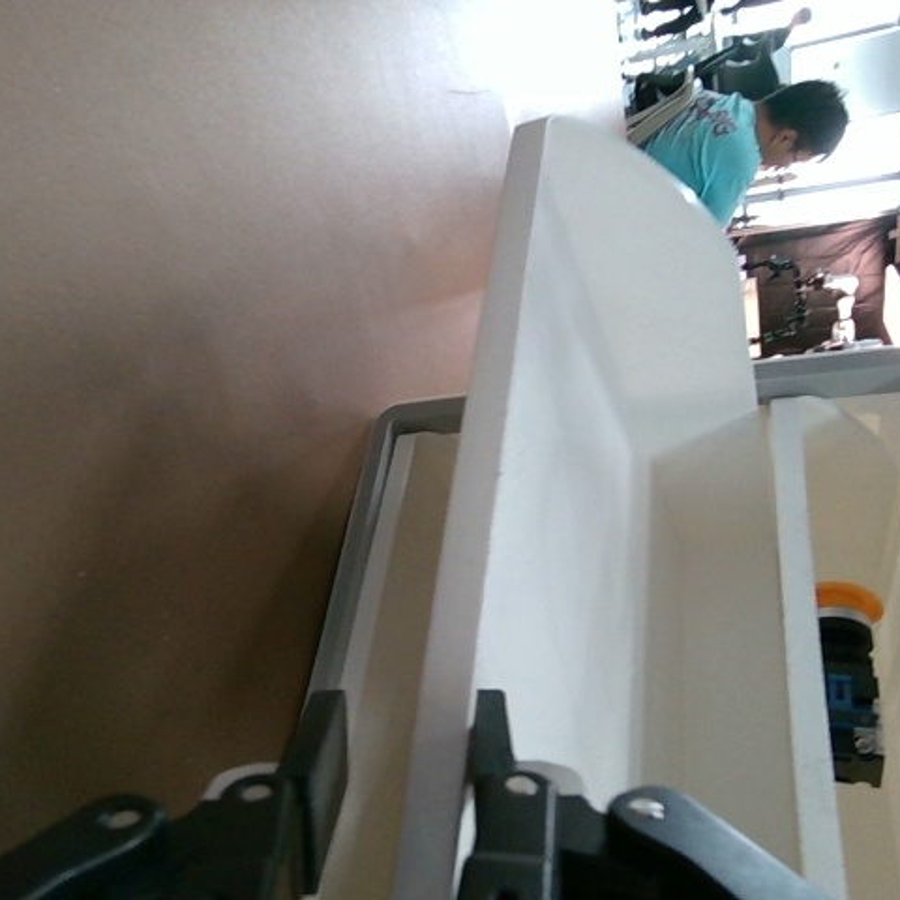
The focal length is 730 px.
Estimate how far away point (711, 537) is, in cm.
35.7
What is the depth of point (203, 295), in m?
0.295
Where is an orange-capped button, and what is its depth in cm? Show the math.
Location: (846, 657)
Endpoints: (849, 581), (851, 784)
Apparent size = √((851 - 849)² + (784 - 581)²) = 203 px
Physical size ≈ 8.7 cm
Depth = focal length × physical size / apparent size = 730 × 8.7 / 203 = 31.3 cm
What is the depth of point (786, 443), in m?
0.332
